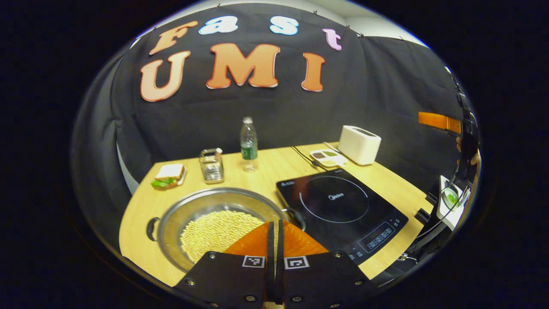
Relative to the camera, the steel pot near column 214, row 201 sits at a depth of 0.306 m.
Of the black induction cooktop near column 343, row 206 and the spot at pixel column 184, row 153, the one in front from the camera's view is the black induction cooktop near column 343, row 206.
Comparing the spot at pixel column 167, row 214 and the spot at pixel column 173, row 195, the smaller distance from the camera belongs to the spot at pixel column 167, row 214.
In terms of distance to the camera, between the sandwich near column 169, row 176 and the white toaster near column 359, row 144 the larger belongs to the white toaster.
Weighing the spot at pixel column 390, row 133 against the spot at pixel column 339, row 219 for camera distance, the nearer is the spot at pixel column 339, row 219.
